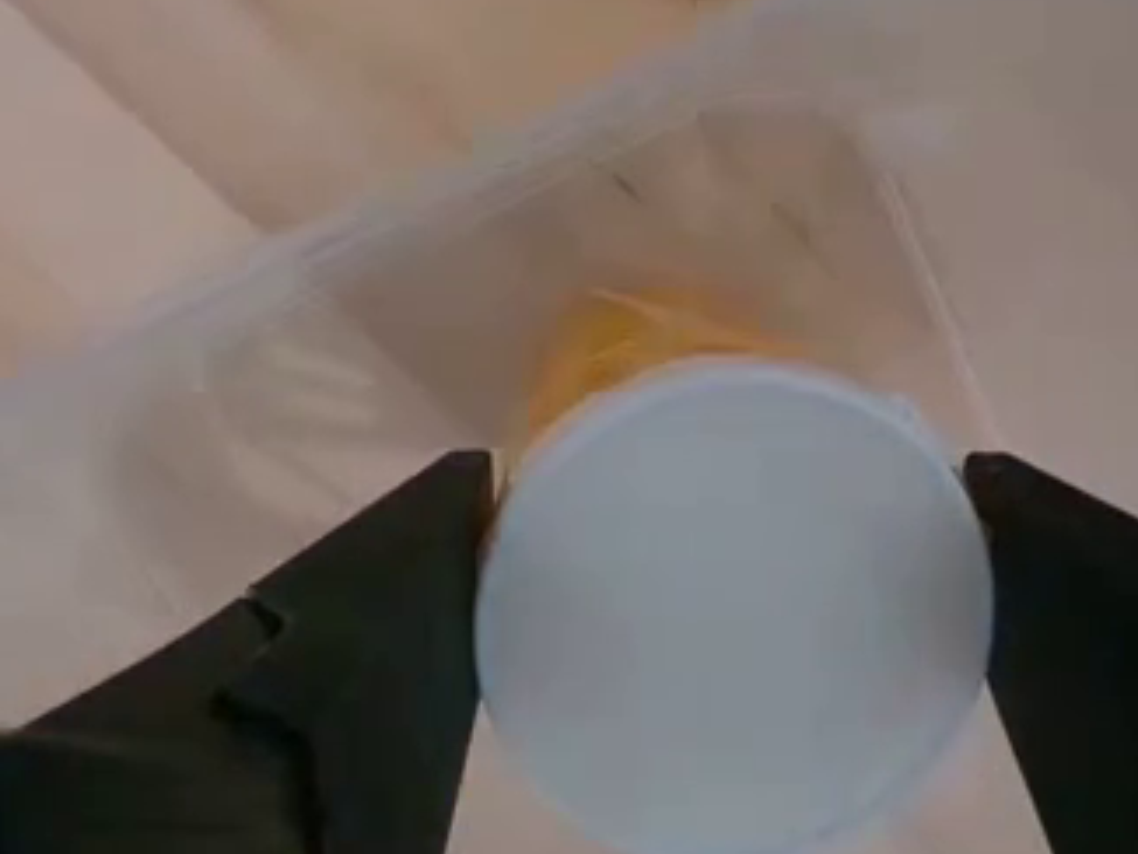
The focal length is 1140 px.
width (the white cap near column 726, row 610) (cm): 4.3
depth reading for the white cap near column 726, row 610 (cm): 9.3
